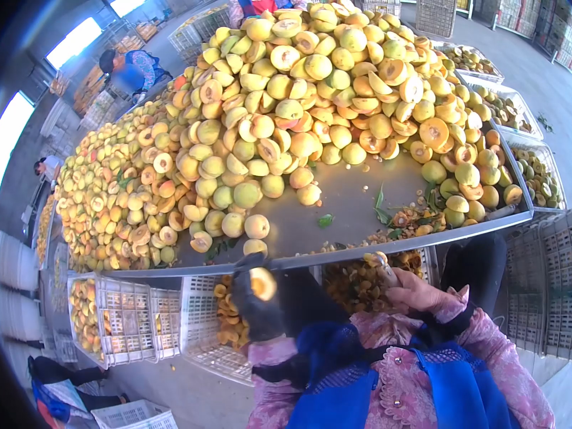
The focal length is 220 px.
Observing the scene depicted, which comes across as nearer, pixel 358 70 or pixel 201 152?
pixel 358 70

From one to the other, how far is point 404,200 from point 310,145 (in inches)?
10.07

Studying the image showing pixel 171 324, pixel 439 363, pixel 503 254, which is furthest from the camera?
pixel 171 324

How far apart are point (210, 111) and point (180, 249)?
16.76 inches

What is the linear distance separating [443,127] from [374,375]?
0.497 m

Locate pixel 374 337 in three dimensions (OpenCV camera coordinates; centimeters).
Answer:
(15.5, 22.3, 32.6)

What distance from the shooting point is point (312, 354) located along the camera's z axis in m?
0.401

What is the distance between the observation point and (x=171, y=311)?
863 millimetres

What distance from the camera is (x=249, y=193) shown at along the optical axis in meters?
0.535

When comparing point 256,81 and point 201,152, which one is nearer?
point 256,81

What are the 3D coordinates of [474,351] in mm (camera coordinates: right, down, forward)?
(314, 237, 213)

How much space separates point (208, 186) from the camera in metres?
0.551

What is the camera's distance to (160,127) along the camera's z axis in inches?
24.60

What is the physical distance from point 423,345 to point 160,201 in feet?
2.583

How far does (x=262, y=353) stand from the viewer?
313 mm

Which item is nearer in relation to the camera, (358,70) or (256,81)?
(358,70)

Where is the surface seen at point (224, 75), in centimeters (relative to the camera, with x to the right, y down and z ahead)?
(-16.3, -34.5, 45.2)

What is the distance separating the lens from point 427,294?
0.967 feet

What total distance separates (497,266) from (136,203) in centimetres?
104.4

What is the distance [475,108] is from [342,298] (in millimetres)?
715

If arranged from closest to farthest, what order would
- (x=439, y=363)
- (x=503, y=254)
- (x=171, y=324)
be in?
(x=439, y=363) → (x=503, y=254) → (x=171, y=324)

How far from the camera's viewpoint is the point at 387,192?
0.479 metres

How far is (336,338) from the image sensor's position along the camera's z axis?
1.279 ft
